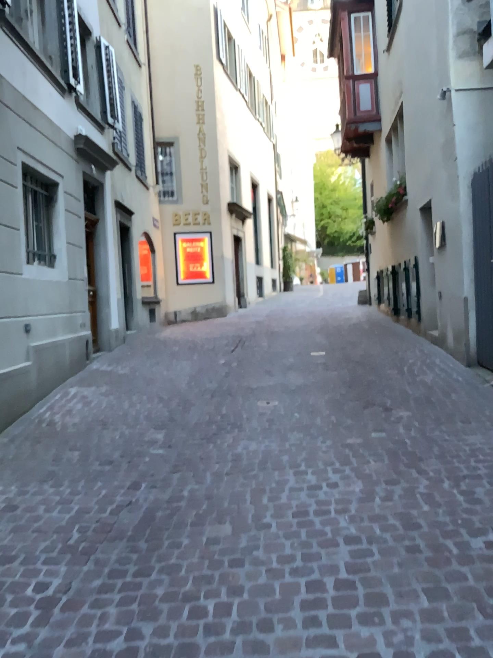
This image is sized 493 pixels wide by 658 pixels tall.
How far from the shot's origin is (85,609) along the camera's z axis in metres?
2.17

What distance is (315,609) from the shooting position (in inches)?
79.2

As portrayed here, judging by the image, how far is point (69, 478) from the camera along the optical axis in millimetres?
3516

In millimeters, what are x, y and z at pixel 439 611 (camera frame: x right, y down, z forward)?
(679, 1016, 1935)

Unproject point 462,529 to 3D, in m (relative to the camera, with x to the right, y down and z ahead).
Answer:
(0.98, 0.93, 2.48)

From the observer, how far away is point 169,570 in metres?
2.38

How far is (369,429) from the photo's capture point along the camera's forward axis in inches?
161

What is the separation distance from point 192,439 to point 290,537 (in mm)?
1782

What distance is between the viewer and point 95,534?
277 cm

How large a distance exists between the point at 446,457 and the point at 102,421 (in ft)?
9.33

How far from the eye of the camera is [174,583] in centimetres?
228

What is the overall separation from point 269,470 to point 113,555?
118cm

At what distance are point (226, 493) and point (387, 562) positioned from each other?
1.13m

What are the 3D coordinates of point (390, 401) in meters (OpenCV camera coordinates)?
(1.27, 0.69, 4.82)

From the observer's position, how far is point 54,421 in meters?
4.81

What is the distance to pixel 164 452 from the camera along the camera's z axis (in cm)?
397
